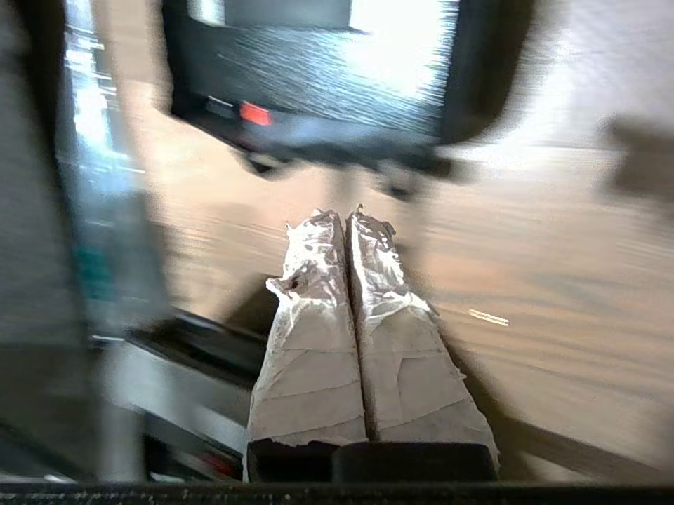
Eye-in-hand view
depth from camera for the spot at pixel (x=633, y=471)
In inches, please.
20.8in

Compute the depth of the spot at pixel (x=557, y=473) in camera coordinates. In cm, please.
57.0cm

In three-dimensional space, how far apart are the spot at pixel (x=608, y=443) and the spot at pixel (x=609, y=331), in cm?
14.2cm

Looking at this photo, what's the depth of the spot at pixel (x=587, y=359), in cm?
51.2cm

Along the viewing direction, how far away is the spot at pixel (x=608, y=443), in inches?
20.9in

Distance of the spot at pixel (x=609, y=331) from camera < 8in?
no

